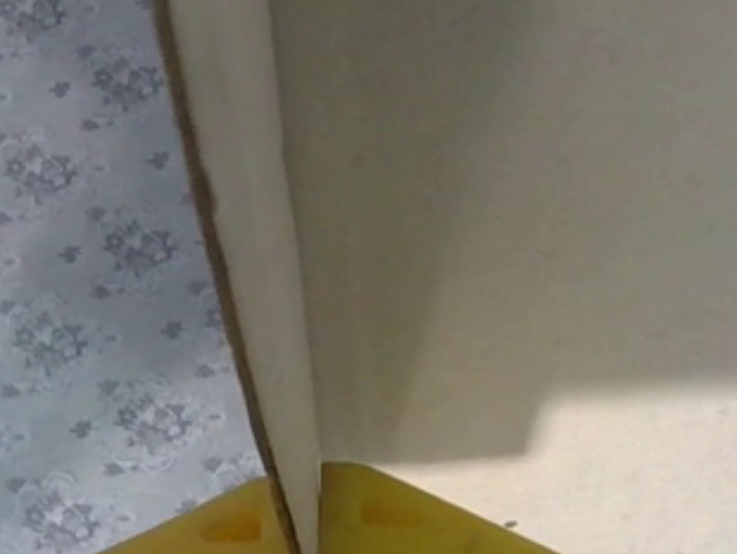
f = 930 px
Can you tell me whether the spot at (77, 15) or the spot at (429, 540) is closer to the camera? The spot at (429, 540) sits closer.
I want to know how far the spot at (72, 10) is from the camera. It's 63.2 centimetres away.
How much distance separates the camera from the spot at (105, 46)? Looks like 63.3 centimetres.
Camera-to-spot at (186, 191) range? It's about 63.0 centimetres away.
